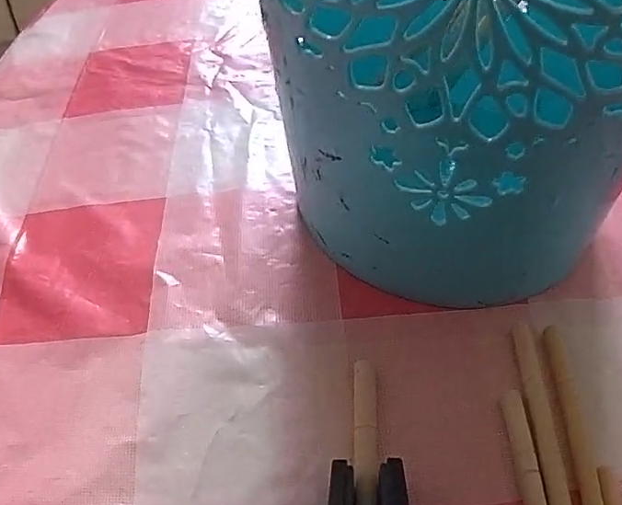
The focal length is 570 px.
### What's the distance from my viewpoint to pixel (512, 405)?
13.3 centimeters.

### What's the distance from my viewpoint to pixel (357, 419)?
13.4 centimeters.

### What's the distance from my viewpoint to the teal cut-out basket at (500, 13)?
8.4 centimeters.

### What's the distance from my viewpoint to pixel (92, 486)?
12.4 centimeters.

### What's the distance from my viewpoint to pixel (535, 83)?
9.4 centimeters.

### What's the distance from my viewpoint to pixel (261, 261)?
16.9 centimeters.

